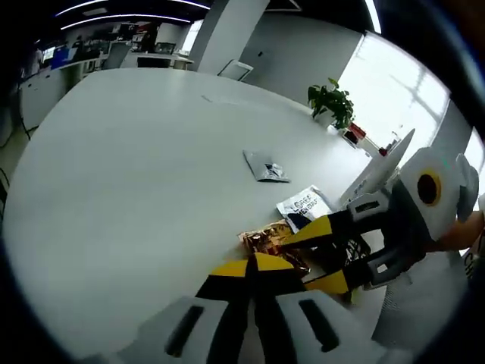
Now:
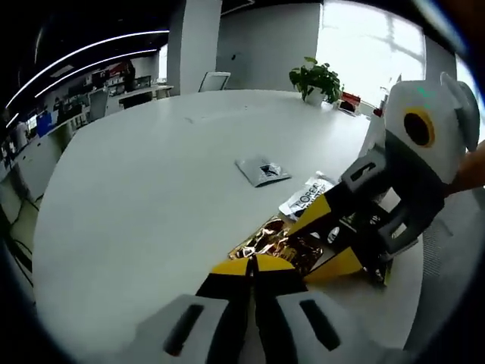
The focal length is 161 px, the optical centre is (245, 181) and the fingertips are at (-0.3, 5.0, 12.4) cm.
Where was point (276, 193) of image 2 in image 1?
[274, 192]
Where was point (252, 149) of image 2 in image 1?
[258, 144]
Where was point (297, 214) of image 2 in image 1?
[289, 216]
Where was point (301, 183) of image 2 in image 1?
[297, 191]
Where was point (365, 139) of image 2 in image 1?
[364, 172]
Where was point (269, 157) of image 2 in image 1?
[274, 158]
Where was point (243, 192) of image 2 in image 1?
[246, 182]
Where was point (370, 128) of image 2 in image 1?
[369, 165]
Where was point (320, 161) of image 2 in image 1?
[316, 177]
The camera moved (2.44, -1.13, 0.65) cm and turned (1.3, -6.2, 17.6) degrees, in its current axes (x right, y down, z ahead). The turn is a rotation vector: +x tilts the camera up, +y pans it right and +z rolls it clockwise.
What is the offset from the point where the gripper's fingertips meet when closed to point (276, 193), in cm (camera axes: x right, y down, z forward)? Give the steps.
Match in image 1: (274, 192)
Lens distortion: small
Without the rotation = (274, 192) rotated by (-1.3, 6.2, -17.6) degrees = (295, 184)
Parallax in x = 295 - 276 = 19 px
Pixels from centre = 295 - 245 = 50 px
Depth = (focal length * move right - pixels from centre * move ahead) / parallax = (161 * 2.44 - 50 * 0.65) / 19 = (392.84 - 32.5) / 19 = 360.34 / 19 = 19.0 cm
Right of the camera = (x - centre x) * depth / focal length = (276 - 245) * 19.0 / 161 = 3.7 cm
Down from the camera = (y - centre y) * depth / focal length = (193 - 181) * 19.0 / 161 = 1.4 cm
Offset = (right, down, depth) - fingertips = (3.7, 1.4, 19.0) - (-0.3, 5.0, 12.4) = (4.0, -3.6, 6.6) cm
If I closed now, would that point be between the fingertips? no
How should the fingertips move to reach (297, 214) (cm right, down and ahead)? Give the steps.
Match in image 1: (289, 216)
Lens distortion: small
Without the rotation = (289, 216) rotated by (-1.3, 6.2, -17.6) degrees = (318, 203)
Parallax in x = 318 - 297 = 21 px
Pixels from centre = 318 - 245 = 73 px
Depth = (focal length * move right - pixels from centre * move ahead) / parallax = (161 * 2.44 - 73 * 0.65) / 21 = (392.84 - 47.45) / 21 = 345.39 / 21 = 16.4 cm
Right of the camera ~ 5.6 cm
Down from the camera ~ 3.6 cm
Offset = (right, down, depth) - fingertips = (5.6, 3.6, 16.4) - (-0.3, 5.0, 12.4) = (5.9, -1.4, 4.0) cm
If I closed now, would that point be between the fingertips? no
